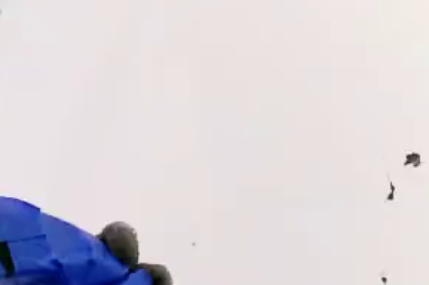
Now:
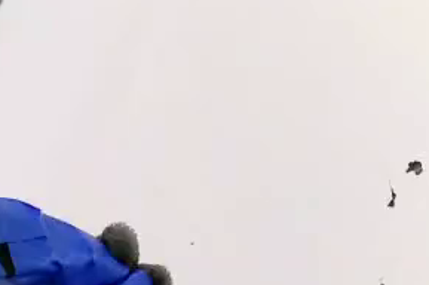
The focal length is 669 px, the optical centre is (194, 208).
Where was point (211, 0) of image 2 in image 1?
[207, 3]
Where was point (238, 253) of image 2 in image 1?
[239, 252]
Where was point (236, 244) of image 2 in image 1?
[237, 243]
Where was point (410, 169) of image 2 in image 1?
[408, 162]
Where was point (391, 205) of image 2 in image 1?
[389, 198]
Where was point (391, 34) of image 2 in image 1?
[385, 29]
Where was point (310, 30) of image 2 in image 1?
[306, 28]
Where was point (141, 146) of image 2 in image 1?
[141, 149]
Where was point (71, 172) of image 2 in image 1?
[72, 179]
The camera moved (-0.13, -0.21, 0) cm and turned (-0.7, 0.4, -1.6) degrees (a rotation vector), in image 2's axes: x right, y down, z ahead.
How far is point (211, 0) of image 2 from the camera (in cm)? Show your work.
In image 1: (207, 3)
Lens distortion: small
Corrected for the turn = (207, 3) rotated by (0.7, -0.4, 1.6) degrees = (208, -6)
Disparity in y = -6 - 0 = -6 px, too small to triangulate
Depth by eye ≈ 25.3 cm
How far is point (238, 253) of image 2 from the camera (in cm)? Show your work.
In image 1: (239, 252)
Lens distortion: small
Corrected for the turn = (239, 252) rotated by (0.7, -0.4, 1.6) degrees = (233, 245)
Disparity in y = 245 - 253 = -8 px, too small to triangulate
Depth by eye ≈ 18.3 cm
